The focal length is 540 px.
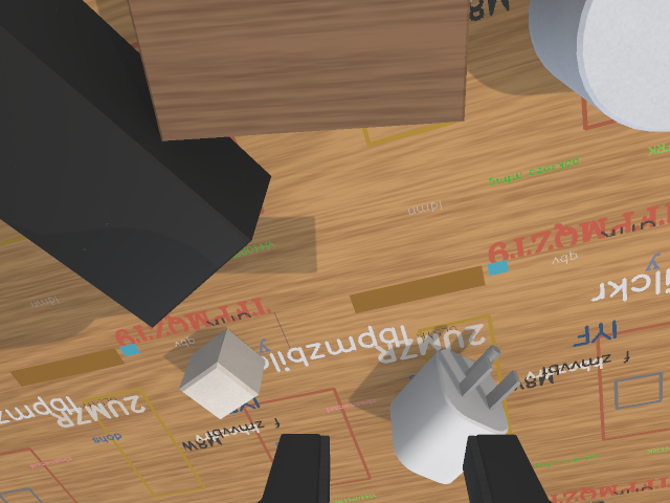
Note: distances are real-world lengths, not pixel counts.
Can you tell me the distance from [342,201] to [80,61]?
3.58 inches

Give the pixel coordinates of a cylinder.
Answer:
[609,55]

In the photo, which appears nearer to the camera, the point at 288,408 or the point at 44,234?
the point at 44,234

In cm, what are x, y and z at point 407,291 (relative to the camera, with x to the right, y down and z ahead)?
(2.8, 1.6, 21.0)

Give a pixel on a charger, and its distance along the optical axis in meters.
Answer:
[448,412], 0.195 meters

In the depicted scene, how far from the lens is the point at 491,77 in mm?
167

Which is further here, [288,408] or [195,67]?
[288,408]

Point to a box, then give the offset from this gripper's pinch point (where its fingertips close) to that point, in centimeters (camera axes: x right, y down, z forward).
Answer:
[112,163], offset (-6.8, -6.1, 2.8)

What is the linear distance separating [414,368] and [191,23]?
0.528 feet

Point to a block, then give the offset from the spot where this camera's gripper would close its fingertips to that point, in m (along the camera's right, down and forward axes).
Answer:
[300,64], offset (-0.020, -0.084, 0.021)

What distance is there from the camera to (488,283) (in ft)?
0.678

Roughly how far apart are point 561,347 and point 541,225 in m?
0.059

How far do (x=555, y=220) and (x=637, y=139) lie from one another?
0.036m

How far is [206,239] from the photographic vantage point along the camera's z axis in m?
0.146

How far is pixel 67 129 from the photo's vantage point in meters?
0.131

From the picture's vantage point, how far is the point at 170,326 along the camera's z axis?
221mm

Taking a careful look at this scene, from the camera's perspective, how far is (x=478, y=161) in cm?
18.1

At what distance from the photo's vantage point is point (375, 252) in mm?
201

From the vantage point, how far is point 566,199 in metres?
0.188

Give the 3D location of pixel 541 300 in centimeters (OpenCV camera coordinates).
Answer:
(8.0, 1.9, 21.0)
